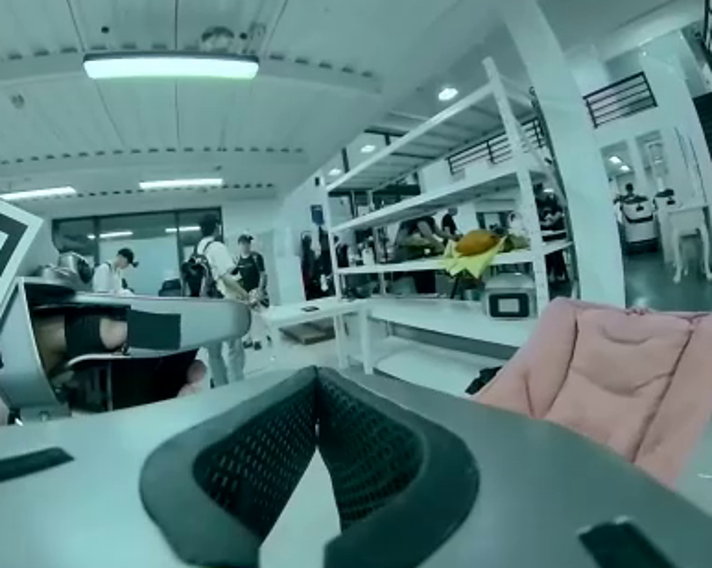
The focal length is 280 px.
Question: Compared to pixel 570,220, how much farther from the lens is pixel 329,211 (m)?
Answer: 1.35 m.

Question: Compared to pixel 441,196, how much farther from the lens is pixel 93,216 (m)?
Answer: 1.82 m.

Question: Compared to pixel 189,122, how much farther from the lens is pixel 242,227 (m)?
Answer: 2.37 m.

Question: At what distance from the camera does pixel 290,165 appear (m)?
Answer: 3.88 m.

